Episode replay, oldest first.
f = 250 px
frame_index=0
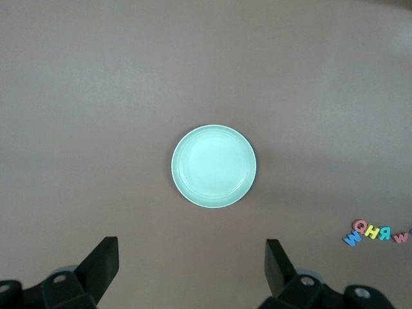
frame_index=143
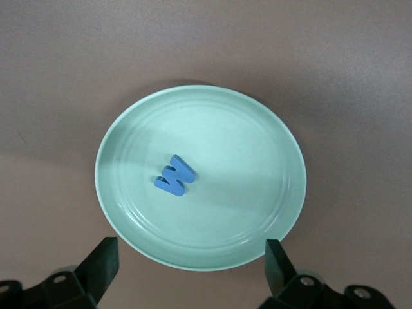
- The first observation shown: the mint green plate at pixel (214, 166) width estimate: 20.0 centimeters.
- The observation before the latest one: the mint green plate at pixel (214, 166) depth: 61.0 centimeters.
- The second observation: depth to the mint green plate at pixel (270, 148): 24.0 centimeters.
